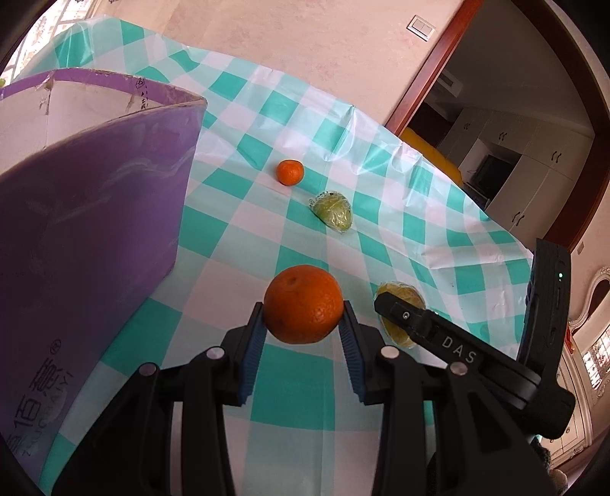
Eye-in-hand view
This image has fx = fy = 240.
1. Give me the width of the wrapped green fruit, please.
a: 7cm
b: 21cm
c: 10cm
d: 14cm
a
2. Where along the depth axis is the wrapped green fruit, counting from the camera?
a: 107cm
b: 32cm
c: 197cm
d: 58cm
b
